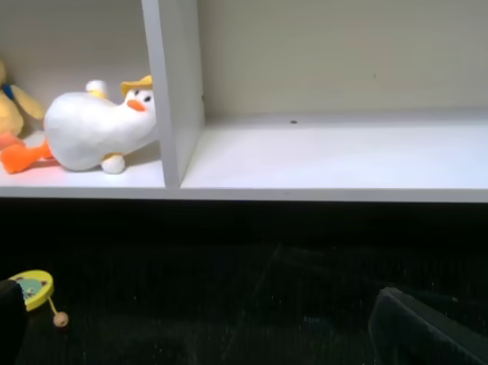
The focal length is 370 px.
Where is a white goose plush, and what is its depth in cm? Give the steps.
Position in the image: (97, 130)
Endpoints: (74, 92), (80, 170)
Apparent size = sqrt((80 - 74)^2 + (170 - 92)^2) = 78 px
True size ≈ 7.5 cm
Distance = focal length * true size / apparent size = 370 * 7.5 / 78 = 35.6 cm
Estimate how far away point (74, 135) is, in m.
0.337
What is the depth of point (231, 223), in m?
0.417
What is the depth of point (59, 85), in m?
0.458
